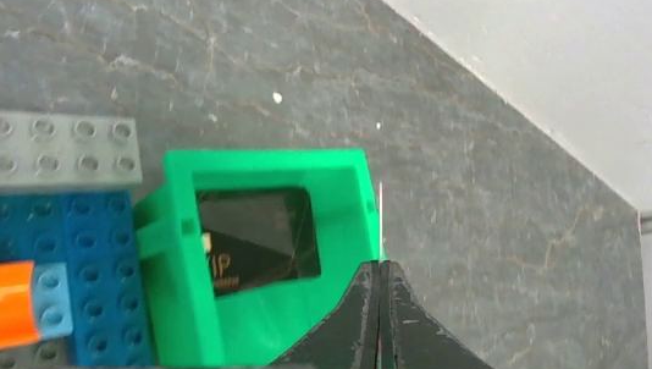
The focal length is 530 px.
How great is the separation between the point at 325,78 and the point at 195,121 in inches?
4.69

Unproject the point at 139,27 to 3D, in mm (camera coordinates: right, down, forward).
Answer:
(-110, -94, 337)

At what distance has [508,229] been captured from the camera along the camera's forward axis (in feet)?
1.747

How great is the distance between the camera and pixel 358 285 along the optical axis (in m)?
0.123

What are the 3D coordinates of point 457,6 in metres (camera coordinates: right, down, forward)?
(0.122, -0.164, 0.484)

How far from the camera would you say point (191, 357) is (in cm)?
24.3

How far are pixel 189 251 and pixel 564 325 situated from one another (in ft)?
1.562

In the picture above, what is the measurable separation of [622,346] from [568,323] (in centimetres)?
13.9

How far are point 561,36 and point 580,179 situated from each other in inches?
9.62

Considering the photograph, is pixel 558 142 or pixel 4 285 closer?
pixel 4 285

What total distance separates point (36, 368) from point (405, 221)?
0.278 metres

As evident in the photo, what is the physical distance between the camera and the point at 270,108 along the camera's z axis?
0.382 metres

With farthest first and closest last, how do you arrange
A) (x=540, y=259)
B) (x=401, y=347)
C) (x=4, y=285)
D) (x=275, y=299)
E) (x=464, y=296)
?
(x=540, y=259), (x=464, y=296), (x=275, y=299), (x=4, y=285), (x=401, y=347)

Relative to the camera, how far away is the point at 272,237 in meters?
0.313

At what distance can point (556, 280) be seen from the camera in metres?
0.568

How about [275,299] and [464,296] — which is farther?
[464,296]

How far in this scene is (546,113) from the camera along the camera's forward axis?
600 mm

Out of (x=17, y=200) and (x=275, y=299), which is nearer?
(x=17, y=200)

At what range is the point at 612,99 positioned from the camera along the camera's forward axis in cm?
55.7

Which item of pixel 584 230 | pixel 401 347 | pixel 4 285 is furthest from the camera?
pixel 584 230

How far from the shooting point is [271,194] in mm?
319

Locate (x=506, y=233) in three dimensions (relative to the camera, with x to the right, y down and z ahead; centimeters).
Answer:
(18.6, 5.1, 52.6)

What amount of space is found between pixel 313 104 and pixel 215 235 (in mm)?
154
